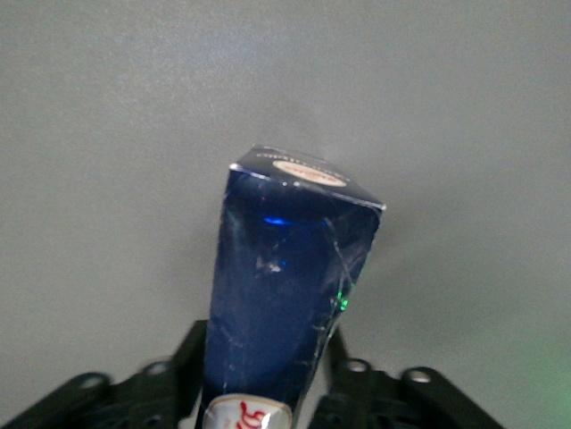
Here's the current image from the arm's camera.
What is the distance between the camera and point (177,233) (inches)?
~8.4 in
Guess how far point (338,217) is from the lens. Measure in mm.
~95 mm
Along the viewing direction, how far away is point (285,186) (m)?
~0.092 m
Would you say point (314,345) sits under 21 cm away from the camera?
yep
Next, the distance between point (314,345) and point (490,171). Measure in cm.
~16.6 cm
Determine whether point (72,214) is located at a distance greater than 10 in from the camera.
nope
